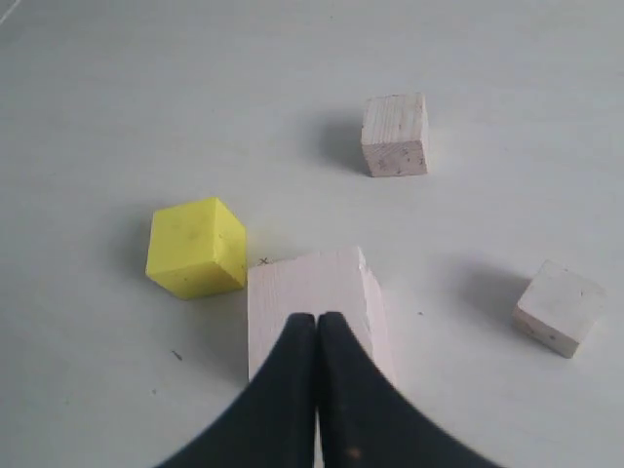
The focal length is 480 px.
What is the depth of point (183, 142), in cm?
53.7
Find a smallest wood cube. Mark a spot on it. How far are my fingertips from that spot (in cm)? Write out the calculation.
Where the fingertips would meet: at (316, 349), depth ≈ 12.0 cm
Smallest wood cube: at (395, 129), depth ≈ 39.3 cm
Forward = object depth − fingertip depth = 39.3 − 12.0 = 27.3 cm
Right of the fingertips ≈ 6.8 cm
Down from the fingertips ≈ -10.4 cm
Straight-line distance = √(forward² + right² + down²) = √(27.3² + 6.8² + (-10.4)²) = 30.0 cm
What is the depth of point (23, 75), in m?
0.707
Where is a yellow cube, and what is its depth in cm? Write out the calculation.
Pixel: (196, 255)
Edges: (147, 258), (245, 239)
Size in pixels = √((245 − 147)² + (258 − 239)²) = 100 px
Real size ≈ 8.5 cm
Distance from the camera = focal length × real size / size in pixels = 480 × 8.5 / 100 = 40.8 cm
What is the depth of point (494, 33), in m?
0.475
